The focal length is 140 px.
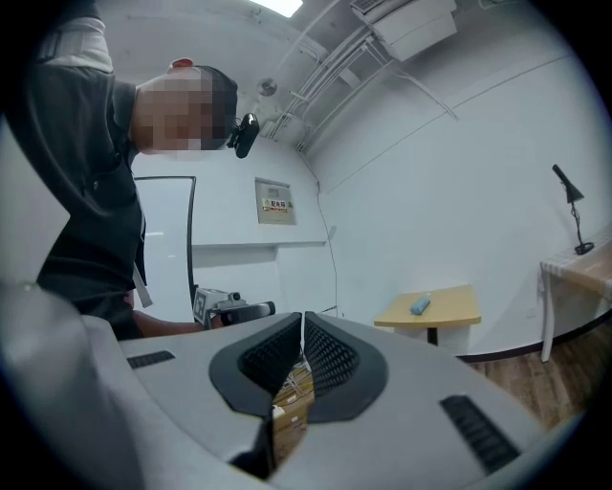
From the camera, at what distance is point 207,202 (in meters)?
1.117

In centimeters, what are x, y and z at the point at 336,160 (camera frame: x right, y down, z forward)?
(40.0, -110.5, 175.6)

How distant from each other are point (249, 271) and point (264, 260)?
7.39 inches

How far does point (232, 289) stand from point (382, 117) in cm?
234.5

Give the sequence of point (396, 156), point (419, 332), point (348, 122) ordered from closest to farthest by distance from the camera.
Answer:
1. point (419, 332)
2. point (396, 156)
3. point (348, 122)

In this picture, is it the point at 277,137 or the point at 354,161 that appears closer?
the point at 354,161

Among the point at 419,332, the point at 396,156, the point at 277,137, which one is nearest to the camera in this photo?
the point at 419,332

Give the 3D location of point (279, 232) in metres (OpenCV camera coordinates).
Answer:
(-0.273, -0.112, 1.466)

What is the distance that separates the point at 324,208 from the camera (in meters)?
1.909

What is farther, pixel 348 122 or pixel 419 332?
pixel 348 122

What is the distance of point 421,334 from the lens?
3.107 ft

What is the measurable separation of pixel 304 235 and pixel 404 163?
1.283 metres

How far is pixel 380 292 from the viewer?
1.380m

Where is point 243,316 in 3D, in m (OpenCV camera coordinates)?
(-0.118, 0.139, 0.243)

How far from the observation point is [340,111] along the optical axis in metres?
1.504

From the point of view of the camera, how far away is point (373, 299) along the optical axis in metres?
1.437

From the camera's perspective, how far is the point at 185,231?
56.9cm

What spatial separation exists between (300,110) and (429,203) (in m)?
1.857

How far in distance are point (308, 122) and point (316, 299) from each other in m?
2.313

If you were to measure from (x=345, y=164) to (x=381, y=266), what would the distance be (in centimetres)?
129.1

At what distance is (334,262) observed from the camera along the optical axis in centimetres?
183.5

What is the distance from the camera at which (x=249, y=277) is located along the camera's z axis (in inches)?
50.01

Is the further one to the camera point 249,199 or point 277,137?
point 277,137
